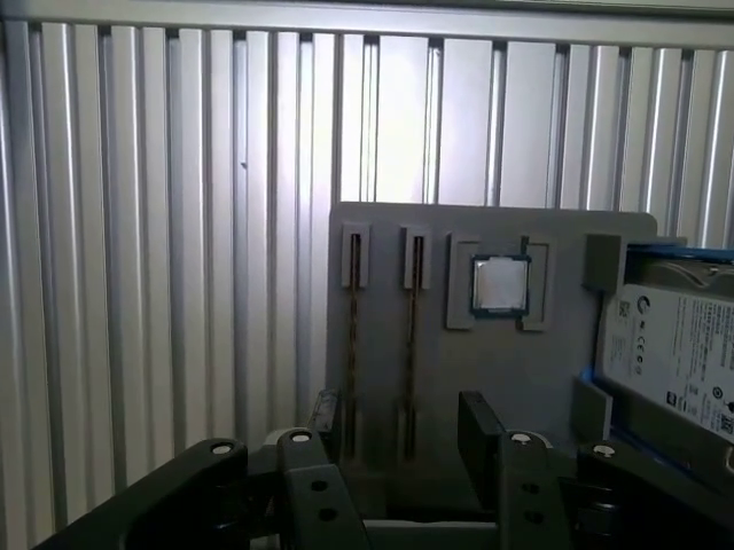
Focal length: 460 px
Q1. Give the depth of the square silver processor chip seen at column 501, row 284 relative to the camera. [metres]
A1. Estimated at 0.27 m.

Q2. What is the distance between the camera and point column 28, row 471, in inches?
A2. The camera is 12 in from point column 28, row 471.

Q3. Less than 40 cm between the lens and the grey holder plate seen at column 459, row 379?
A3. Yes

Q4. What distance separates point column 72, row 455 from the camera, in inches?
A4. Its depth is about 12 in.

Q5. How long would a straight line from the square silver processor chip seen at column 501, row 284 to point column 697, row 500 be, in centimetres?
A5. The distance is about 19 cm.

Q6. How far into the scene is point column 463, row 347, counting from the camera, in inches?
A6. It's about 11 in away.

